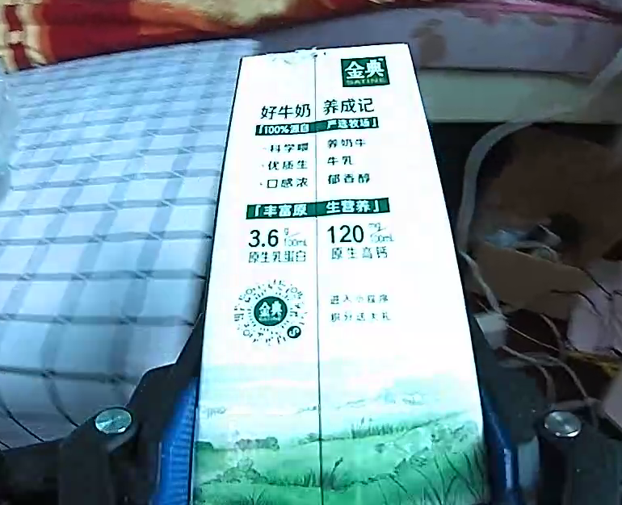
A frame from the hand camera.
1. How far apart, point to point, are the spot at (513, 476) and the spot at (304, 272), in centimetres? Digits only.
5.6
2. From this vantage point, how far off is the milk carton seen at (338, 272), in centimetres? Digits only. It may not be in the frame, in which case answer "null".
10.0
3. So how far away from us is the spot at (548, 55) in this picture, in centimetres? Digits only.
70.3
